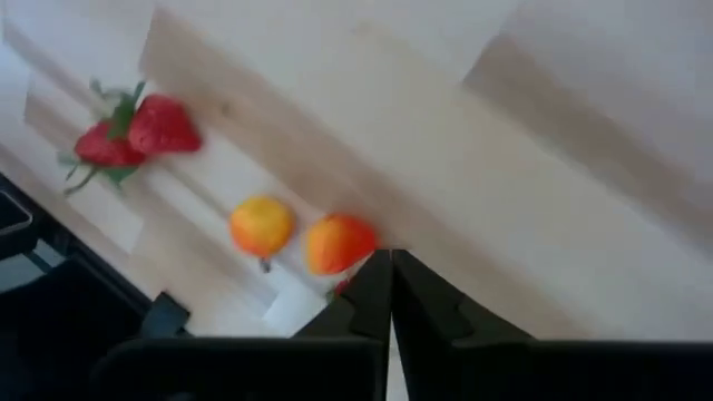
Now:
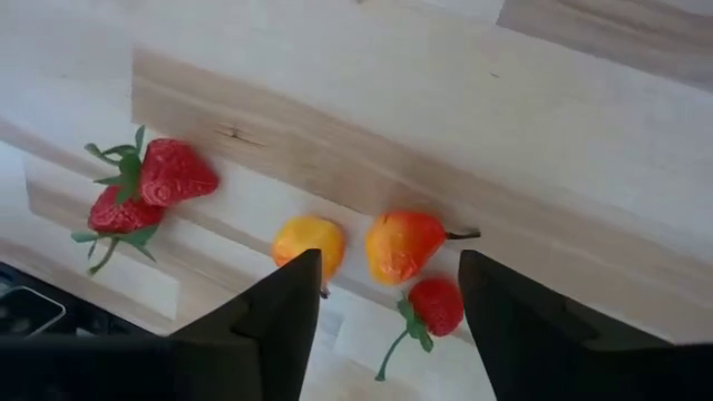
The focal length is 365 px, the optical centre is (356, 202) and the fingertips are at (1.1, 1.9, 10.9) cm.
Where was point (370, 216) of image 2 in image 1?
[320, 211]
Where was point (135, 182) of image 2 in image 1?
[125, 125]
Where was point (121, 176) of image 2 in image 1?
[114, 117]
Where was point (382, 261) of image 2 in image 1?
[317, 253]
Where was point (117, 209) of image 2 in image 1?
[103, 144]
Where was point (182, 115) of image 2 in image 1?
[184, 80]
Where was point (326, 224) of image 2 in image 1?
[282, 208]
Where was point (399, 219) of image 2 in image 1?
[339, 223]
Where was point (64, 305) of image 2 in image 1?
[31, 215]
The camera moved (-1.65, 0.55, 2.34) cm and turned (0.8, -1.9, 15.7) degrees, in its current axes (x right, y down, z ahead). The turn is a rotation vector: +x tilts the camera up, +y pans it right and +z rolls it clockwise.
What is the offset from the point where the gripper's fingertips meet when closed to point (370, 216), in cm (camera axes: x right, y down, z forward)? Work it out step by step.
Same point in image 1: (320, 211)
Lens distortion: small
Without the rotation = (320, 211) rotated by (-0.8, 1.9, -15.7) degrees = (336, 224)
Shift in x = 336 - 370 = -34 px
Pixels from centre = 336 - 356 = -20 px
Depth = (focal length · move right - pixels from centre · move ahead) / shift = (365 · (-1.65) - (-20) · 2.34) / (-34) = (-602.25 - (-46.8)) / (-34) = -555.45 / (-34) = 16.3 cm
Right of the camera = (x - centre x) · depth / focal length = (370 - 356) · 16.3 / 365 = 0.6 cm
Down from the camera = (y - centre y) · depth / focal length = (216 - 202) · 16.3 / 365 = 0.6 cm
From the fingertips = (right, down, depth) - fingertips = (0.6, 0.6, 16.3) - (1.1, 1.9, 10.9) = (-0.5, -1.3, 5.4) cm
Would closing now pinch that exact spot? no
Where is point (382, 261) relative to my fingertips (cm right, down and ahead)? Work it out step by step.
Same point in image 1: (317, 253)
Lens distortion: small
Without the rotation = (317, 253) rotated by (-0.8, 1.9, -15.7) degrees = (345, 265)
Shift in x = 345 - 382 = -37 px
Pixels from centre = 345 - 356 = -11 px
Depth = (focal length · move right - pixels from centre · move ahead) / shift = (365 · (-1.65) - (-11) · 2.34) / (-37) = (-602.25 - (-25.74)) / (-37) = -576.51 / (-37) = 15.6 cm
Right of the camera = (x - centre x) · depth / focal length = (382 - 356) · 15.6 / 365 = 1.1 cm
Down from the camera = (y - centre y) · depth / focal length = (261 - 202) · 15.6 / 365 = 2.5 cm
From the fingertips = (right, down, depth) - fingertips = (1.1, 2.5, 15.6) - (1.1, 1.9, 10.9) = (0.0, 0.6, 4.7) cm
Would closing now pinch that exact spot? no
